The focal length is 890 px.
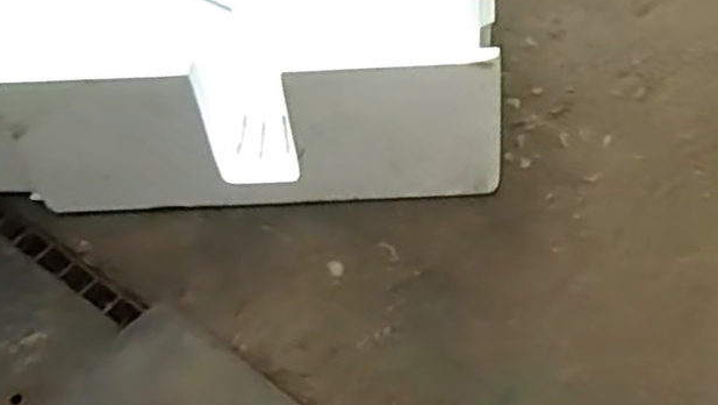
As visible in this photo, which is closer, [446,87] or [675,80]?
[446,87]

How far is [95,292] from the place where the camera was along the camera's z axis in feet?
3.601

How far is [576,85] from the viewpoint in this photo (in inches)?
47.56

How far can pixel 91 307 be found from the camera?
42.65 inches

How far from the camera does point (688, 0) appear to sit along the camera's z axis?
4.310 feet

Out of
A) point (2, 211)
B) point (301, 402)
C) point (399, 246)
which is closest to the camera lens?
point (301, 402)

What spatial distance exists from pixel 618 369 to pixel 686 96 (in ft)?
1.447

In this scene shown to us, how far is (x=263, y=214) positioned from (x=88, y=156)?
0.220 metres

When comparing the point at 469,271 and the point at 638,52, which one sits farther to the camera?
the point at 638,52

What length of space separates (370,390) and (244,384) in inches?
5.10

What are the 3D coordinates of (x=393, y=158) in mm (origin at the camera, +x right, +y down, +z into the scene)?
(41, -51, 1036)

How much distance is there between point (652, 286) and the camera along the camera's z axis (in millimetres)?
968

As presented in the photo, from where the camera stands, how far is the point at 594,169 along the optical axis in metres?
1.088

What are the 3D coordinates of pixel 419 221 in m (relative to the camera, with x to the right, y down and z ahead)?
(0.075, 0.023, 1.076)

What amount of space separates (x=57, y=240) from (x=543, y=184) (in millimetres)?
599

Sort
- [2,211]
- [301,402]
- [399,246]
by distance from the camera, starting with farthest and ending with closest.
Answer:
[2,211] > [399,246] > [301,402]

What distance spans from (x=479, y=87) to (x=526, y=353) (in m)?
0.288

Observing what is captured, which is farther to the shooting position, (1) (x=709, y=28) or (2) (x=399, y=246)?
(1) (x=709, y=28)

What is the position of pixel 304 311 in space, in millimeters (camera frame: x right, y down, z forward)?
(-57, 119, 1011)

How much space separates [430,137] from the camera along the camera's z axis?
1017 mm

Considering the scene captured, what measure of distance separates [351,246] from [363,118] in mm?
160

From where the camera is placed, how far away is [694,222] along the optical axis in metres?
1.014

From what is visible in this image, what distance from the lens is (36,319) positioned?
1.064m
